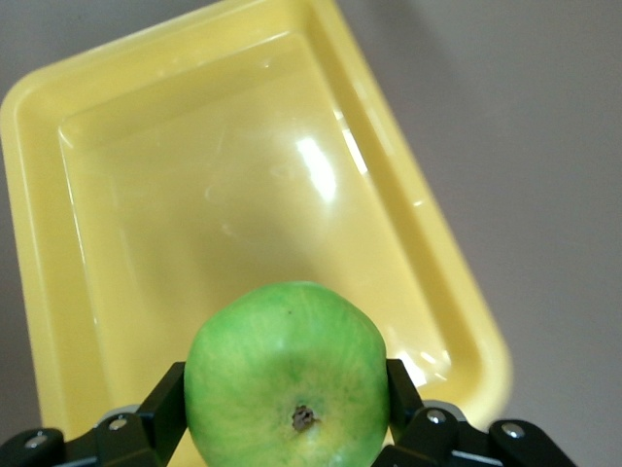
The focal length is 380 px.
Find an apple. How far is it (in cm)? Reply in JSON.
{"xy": [286, 372], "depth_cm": 10.9}
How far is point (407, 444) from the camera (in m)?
0.092
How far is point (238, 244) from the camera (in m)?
0.263
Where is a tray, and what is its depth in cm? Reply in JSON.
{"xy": [201, 160], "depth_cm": 28.4}
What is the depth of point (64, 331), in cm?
23.8
